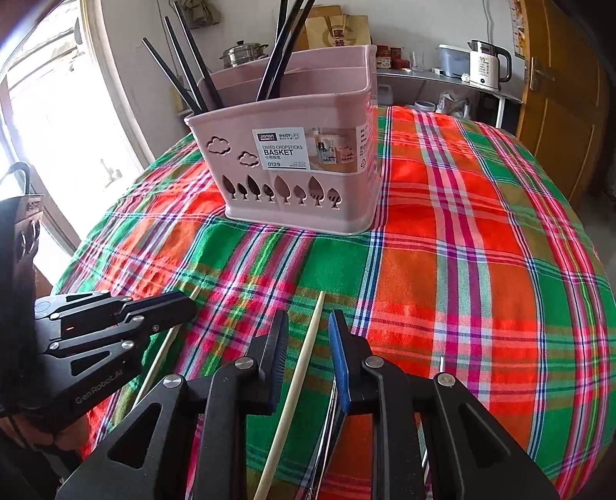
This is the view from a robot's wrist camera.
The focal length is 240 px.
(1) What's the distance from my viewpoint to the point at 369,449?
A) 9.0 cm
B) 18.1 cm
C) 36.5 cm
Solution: A) 9.0 cm
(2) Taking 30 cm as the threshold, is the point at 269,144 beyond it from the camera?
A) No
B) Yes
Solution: A) No
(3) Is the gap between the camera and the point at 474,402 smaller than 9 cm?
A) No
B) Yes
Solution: B) Yes
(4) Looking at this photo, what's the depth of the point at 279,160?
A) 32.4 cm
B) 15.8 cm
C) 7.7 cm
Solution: B) 15.8 cm
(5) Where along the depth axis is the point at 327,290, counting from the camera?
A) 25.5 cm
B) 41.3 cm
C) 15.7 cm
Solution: C) 15.7 cm
